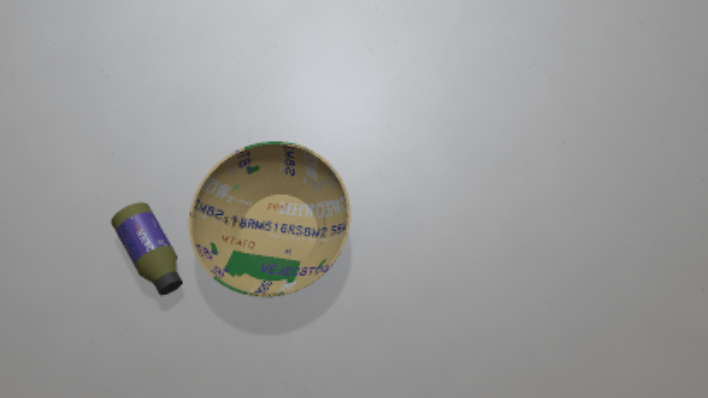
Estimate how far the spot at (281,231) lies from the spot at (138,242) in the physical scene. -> 6.6 inches
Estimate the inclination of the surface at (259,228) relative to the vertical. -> 90 degrees
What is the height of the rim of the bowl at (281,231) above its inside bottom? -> 2.3 inches
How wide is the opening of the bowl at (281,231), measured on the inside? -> 7.1 inches
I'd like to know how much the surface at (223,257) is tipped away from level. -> 50 degrees
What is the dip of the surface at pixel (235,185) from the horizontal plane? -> 50 degrees
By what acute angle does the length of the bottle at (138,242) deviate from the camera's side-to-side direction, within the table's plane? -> 58 degrees
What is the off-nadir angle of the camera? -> 20 degrees
